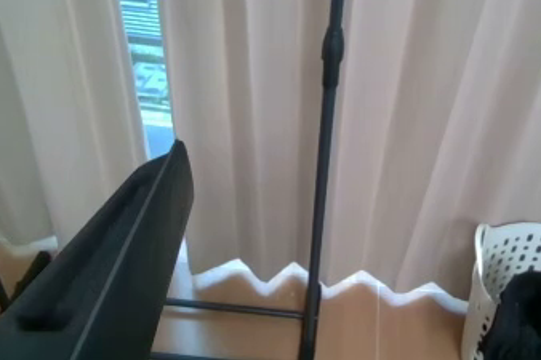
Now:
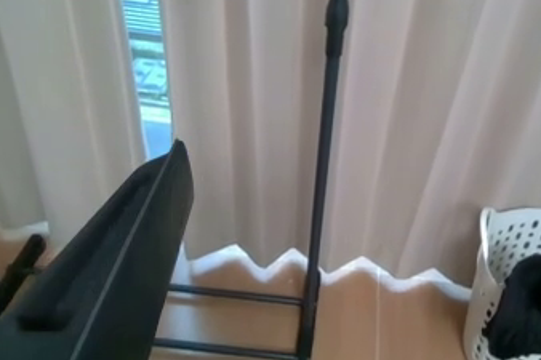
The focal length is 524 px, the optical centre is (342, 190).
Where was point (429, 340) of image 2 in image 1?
[428, 351]
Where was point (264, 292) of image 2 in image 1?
[266, 305]
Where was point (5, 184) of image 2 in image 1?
[13, 203]
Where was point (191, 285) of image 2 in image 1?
[194, 300]
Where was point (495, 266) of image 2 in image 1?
[491, 279]
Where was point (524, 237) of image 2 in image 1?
[519, 250]
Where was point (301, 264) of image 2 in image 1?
[302, 278]
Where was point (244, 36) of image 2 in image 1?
[244, 62]
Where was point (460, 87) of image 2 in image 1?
[454, 108]
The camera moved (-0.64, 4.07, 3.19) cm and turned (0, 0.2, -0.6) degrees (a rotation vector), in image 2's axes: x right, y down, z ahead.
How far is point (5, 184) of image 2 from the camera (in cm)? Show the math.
In image 1: (13, 203)
Lens distortion: small
With the camera's turn undone = (13, 203) rotated by (0, -0.2, 0.6) degrees = (10, 200)
Shift in y = 200 - 184 = 16 px
Pixels from centre = 200 - 190 = 10 px
Depth = (focal length · move down - pixels from centre · move ahead) / shift = (524 · 4.07 - 10 · 3.19) / 16 = (2132.68 - 31.9) / 16 = 2100.78 / 16 = 131.3 cm
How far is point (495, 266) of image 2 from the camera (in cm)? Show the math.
In image 1: (491, 279)
Lens distortion: small
With the camera's turn undone = (491, 279) rotated by (0, -0.2, 0.6) degrees = (488, 280)
Shift in y = 280 - 266 = 14 px
Pixels from centre = 280 - 190 = 90 px
Depth = (focal length · move down - pixels from centre · move ahead) / shift = (524 · 4.07 - 90 · 3.19) / 14 = (2132.68 - 287.1) / 14 = 1845.58 / 14 = 131.8 cm
